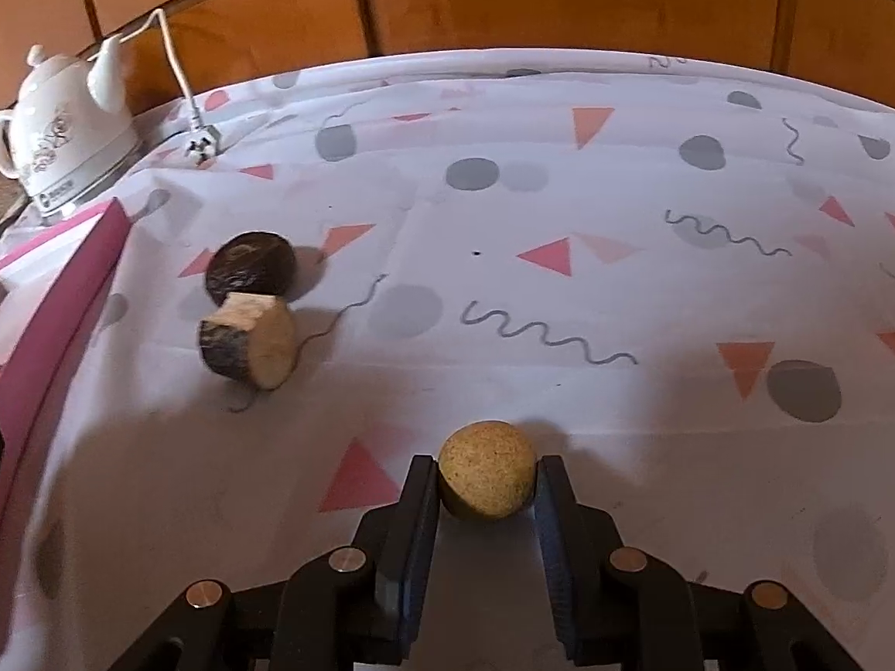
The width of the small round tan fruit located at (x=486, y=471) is 2.4cm.
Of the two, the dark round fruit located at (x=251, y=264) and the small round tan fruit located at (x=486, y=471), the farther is the dark round fruit.
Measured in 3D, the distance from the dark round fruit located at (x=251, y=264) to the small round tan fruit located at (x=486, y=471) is 13.9cm.
